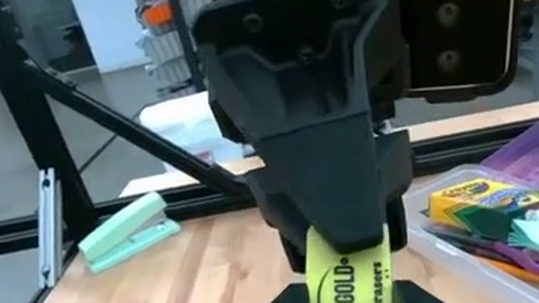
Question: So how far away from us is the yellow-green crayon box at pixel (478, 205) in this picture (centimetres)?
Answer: roughly 45.4 centimetres

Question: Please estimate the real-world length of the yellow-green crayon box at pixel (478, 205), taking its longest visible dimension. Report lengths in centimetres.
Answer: roughly 10.2 centimetres

